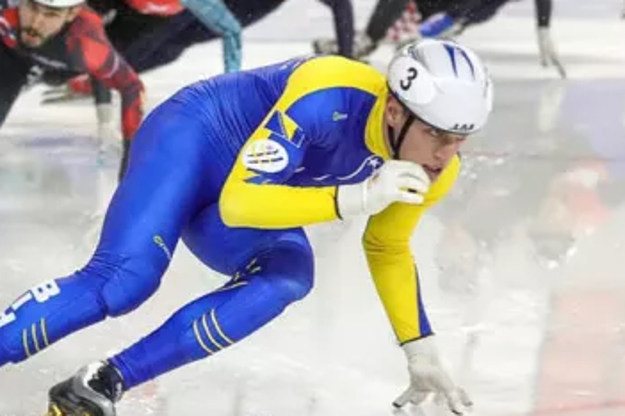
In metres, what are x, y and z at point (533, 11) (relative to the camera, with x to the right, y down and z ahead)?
(1.58, -1.41, 28.37)

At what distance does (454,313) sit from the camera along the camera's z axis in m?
10.4

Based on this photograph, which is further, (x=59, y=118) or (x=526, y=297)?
(x=59, y=118)

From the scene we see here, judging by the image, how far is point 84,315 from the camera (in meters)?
7.65

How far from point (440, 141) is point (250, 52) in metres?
14.6

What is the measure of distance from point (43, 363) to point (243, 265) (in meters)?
1.24

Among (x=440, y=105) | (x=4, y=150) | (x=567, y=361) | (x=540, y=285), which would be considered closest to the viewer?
(x=440, y=105)

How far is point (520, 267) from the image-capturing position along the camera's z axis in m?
11.7

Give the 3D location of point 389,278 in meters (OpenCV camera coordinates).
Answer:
(0.16, 0.15, 8.23)

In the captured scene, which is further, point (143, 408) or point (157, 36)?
point (157, 36)

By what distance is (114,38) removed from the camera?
677 inches

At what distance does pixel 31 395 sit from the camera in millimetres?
8588

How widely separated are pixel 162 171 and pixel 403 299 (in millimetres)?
624

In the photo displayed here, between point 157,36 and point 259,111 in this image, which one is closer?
point 259,111

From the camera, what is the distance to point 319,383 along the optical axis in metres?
8.96

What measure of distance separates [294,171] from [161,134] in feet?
1.66

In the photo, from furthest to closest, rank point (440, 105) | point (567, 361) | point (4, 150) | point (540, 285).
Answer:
point (4, 150)
point (540, 285)
point (567, 361)
point (440, 105)

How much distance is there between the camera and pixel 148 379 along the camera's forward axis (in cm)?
782

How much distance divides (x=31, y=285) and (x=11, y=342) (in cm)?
343

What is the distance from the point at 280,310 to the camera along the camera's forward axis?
306 inches

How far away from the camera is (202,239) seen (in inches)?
320

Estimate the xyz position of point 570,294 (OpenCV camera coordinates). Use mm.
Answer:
(717, 240, 10986)

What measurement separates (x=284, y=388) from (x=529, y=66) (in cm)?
1299
